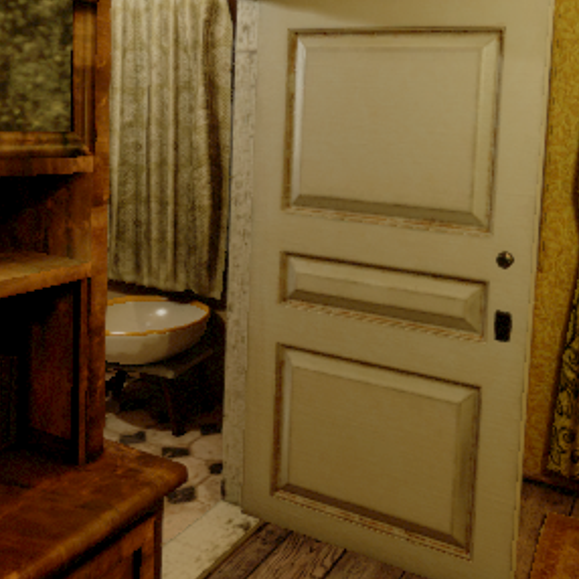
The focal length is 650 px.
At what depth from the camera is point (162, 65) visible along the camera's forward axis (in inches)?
145

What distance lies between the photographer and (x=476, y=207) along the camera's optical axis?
2100 mm

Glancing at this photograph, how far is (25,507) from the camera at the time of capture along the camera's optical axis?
128 centimetres

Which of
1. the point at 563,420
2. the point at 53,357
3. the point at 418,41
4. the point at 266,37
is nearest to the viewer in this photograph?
the point at 53,357

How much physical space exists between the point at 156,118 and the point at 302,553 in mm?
2389

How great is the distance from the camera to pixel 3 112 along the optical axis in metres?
1.10

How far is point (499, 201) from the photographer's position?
6.71ft

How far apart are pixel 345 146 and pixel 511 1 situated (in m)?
0.77

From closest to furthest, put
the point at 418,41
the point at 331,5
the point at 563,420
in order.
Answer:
1. the point at 418,41
2. the point at 331,5
3. the point at 563,420

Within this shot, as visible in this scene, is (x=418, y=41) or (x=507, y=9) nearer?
(x=507, y=9)

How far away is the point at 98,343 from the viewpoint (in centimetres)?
137

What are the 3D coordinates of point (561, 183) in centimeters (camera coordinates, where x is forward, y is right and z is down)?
(271, 121, -47)

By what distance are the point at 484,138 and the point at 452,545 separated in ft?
4.75

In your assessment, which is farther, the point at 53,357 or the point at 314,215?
the point at 314,215

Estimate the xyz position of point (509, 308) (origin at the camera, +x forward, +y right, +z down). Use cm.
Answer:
(211, 73, 6)

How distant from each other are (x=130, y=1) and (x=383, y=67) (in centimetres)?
217

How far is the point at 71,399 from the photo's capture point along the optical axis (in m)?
1.39

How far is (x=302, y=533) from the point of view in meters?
2.77

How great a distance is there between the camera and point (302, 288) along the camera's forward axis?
2539 millimetres

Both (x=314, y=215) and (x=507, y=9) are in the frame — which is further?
(x=314, y=215)

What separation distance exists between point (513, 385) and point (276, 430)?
3.30 feet

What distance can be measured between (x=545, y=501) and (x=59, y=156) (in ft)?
8.63

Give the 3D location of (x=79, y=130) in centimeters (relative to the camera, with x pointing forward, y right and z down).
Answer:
(122, -37, -30)
